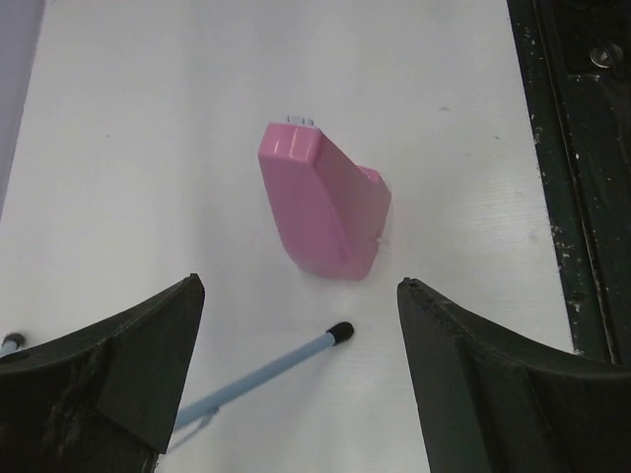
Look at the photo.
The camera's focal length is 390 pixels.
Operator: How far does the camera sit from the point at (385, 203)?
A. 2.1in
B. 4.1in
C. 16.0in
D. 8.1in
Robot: C
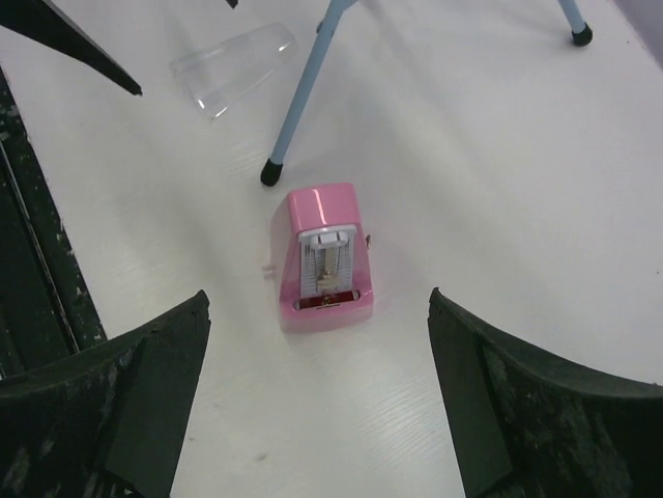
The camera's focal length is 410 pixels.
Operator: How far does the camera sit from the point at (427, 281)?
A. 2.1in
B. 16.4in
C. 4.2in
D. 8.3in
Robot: B
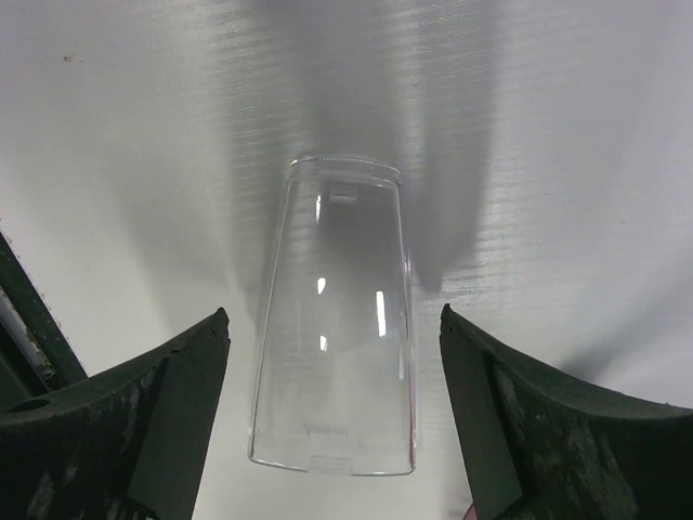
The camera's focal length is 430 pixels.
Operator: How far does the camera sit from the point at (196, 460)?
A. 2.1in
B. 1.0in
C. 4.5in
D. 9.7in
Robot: C
